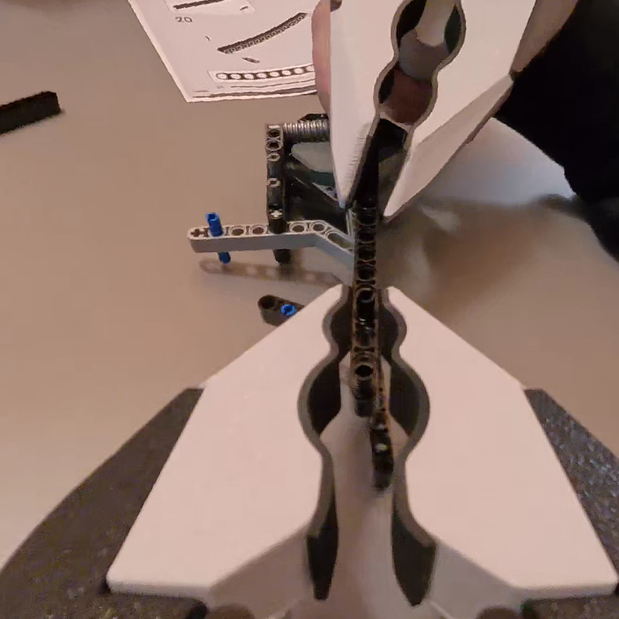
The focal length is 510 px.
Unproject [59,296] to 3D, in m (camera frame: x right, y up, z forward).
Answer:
(-0.091, 0.004, 0.205)

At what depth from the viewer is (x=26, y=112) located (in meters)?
0.258

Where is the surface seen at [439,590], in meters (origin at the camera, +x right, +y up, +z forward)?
(0.018, -0.039, 0.067)

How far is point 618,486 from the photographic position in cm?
7.1

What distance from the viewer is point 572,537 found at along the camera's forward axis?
0.064m

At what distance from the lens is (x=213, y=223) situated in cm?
21.2

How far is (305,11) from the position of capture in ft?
1.209

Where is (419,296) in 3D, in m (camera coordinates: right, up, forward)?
(0.052, 0.005, 0.234)

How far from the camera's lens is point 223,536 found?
0.069m

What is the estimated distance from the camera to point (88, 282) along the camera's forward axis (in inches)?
8.30

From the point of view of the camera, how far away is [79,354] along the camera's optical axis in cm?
19.0

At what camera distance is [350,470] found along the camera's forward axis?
6.94 inches
